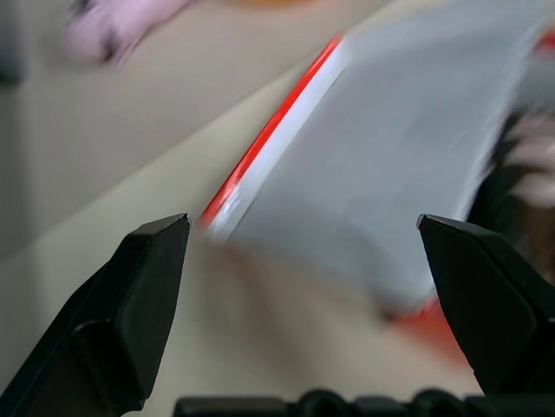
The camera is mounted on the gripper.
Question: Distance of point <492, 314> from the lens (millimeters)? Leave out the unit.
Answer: 70

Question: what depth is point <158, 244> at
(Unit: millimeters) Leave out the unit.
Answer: 78

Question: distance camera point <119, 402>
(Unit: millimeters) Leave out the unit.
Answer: 66

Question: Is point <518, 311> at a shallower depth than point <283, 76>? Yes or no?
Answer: Yes.

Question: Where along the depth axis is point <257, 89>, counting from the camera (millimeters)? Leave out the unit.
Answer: 309

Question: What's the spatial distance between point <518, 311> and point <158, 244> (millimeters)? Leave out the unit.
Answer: 75

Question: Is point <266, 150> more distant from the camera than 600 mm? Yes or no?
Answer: No.

